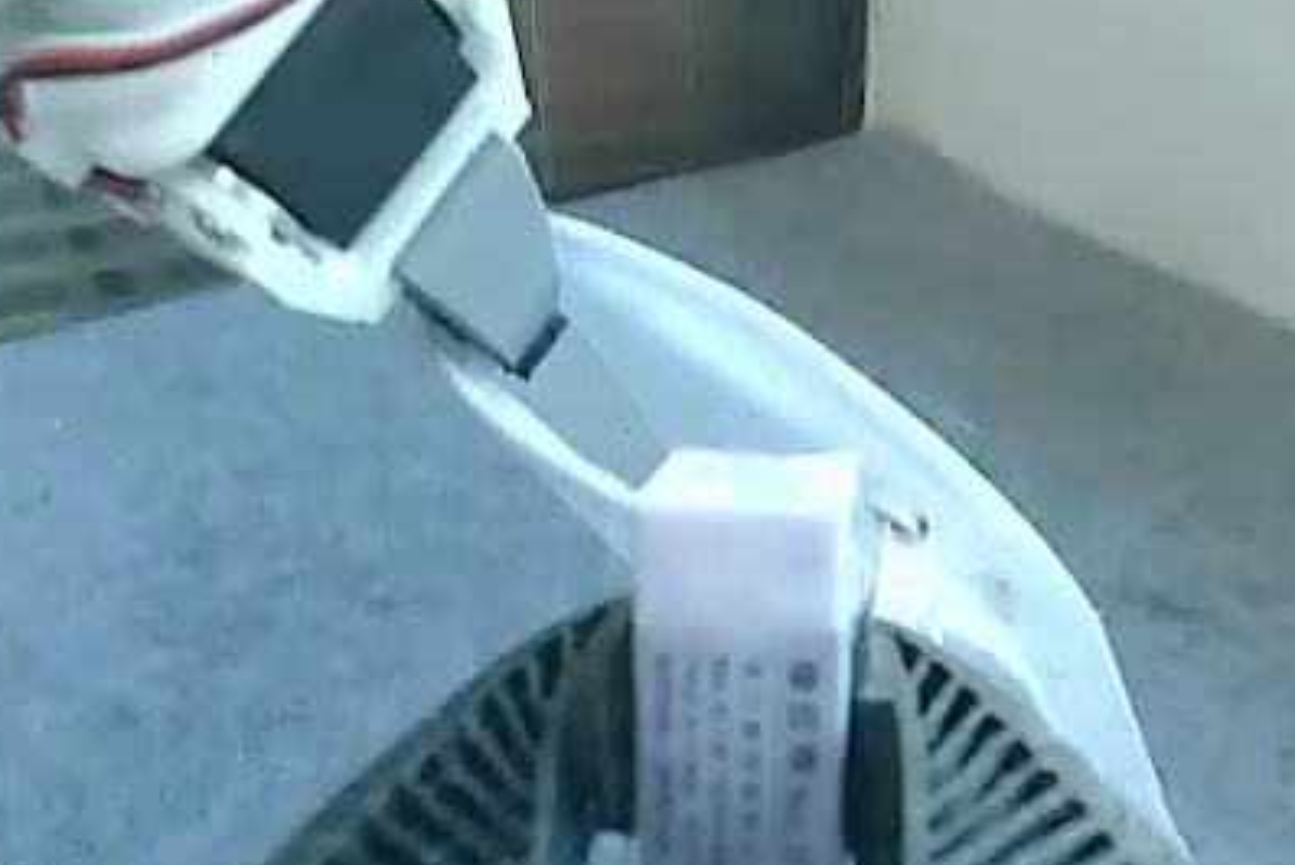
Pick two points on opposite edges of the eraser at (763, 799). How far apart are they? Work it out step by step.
Physical size ≈ 1.6 cm
Endpoints: (637, 799), (843, 799)
Apparent size = 843 − 637 = 206 px
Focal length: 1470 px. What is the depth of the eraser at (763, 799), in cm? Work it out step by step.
Depth = focal length × physical size / apparent size = 1470 × 1.6 / 206 = 11.4 cm
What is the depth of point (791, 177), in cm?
80.8
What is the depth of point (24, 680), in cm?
42.2
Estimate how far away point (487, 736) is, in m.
0.107
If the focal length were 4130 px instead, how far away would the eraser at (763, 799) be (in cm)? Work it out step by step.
Depth = focal length × physical size / apparent size = 4130 × 1.6 / 206 = 32.1 cm
